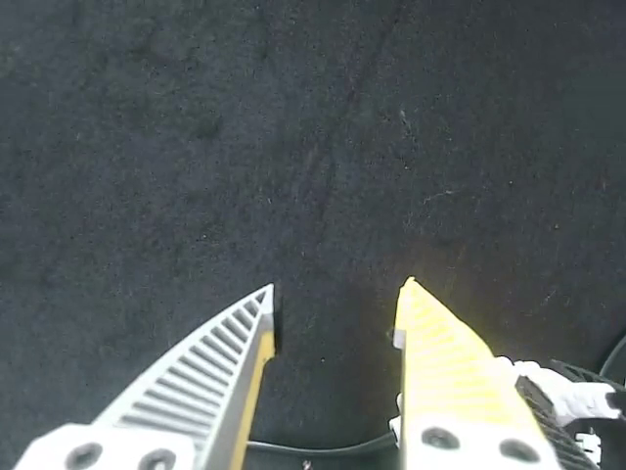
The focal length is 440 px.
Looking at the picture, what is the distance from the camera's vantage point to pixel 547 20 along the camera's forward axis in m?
0.260

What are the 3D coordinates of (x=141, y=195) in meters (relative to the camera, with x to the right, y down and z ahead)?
(-0.073, -0.016, 0.203)

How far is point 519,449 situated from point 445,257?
145 mm

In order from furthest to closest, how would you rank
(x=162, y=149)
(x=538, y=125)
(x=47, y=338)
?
(x=538, y=125), (x=162, y=149), (x=47, y=338)

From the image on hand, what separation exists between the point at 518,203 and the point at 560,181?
2.8 cm

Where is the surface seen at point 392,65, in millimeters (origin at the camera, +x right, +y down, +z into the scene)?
(48, -88, 238)

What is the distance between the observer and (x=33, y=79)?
0.697ft

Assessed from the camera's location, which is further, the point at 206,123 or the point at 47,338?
the point at 206,123

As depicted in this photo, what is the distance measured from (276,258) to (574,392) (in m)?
0.123

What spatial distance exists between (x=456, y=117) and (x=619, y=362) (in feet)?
0.462

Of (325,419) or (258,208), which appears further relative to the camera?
(258,208)

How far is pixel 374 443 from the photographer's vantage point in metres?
0.184

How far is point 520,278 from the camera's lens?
8.36 inches

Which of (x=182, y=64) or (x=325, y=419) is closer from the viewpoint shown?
(x=325, y=419)

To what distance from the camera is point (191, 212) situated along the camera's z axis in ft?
0.666

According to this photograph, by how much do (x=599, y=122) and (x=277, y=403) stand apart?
224 millimetres

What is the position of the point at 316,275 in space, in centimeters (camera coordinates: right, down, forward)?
(0.6, 2.1, 20.1)

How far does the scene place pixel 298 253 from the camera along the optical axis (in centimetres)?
20.3

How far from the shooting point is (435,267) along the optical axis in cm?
20.9

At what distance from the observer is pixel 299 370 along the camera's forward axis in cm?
18.9

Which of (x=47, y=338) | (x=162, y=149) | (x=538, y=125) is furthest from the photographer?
(x=538, y=125)

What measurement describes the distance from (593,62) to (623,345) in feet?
0.519

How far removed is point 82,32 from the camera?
22.2 centimetres
